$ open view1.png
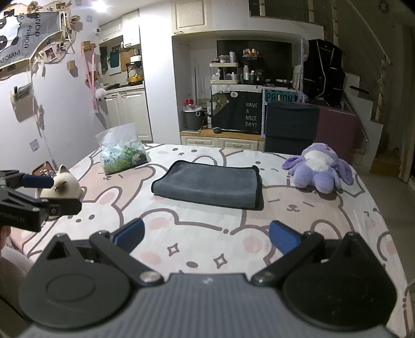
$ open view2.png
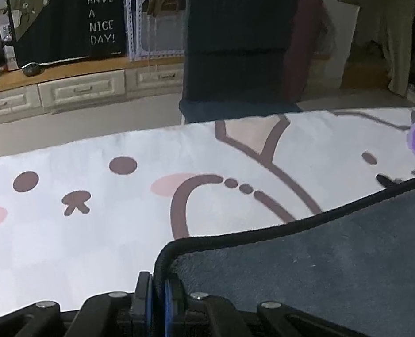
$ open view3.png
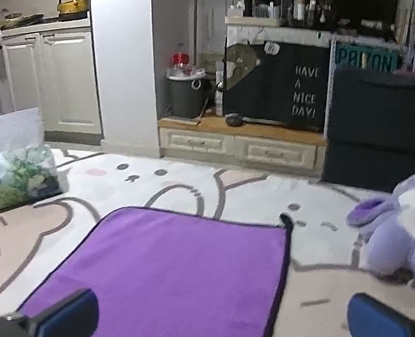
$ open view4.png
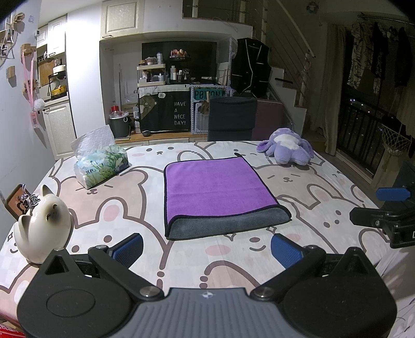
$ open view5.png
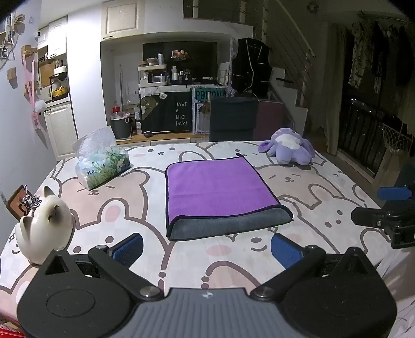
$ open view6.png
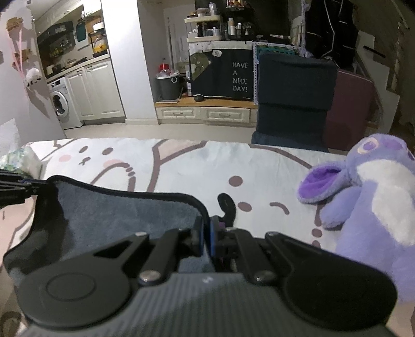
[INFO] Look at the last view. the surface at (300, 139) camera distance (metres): 0.88
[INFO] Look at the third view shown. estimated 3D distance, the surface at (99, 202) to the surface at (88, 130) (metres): 2.18
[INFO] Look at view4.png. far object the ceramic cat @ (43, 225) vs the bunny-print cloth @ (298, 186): bunny-print cloth
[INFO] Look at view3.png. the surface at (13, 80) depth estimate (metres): 2.70
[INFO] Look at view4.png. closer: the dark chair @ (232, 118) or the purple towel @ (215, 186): purple towel
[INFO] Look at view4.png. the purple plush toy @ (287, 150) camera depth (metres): 0.66
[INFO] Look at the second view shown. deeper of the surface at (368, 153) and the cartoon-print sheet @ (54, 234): surface at (368, 153)
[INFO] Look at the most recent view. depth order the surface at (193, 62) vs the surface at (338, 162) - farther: surface at (193, 62)
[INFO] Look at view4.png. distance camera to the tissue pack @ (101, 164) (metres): 0.52
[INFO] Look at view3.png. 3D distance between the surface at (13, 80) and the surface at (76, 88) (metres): 0.63
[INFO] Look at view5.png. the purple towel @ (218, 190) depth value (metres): 0.54
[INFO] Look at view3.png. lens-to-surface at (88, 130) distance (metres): 2.69
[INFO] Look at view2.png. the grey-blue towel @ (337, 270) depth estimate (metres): 0.21
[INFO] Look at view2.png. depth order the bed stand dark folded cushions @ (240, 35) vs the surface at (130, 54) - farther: surface at (130, 54)
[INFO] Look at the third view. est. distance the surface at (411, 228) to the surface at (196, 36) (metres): 2.36
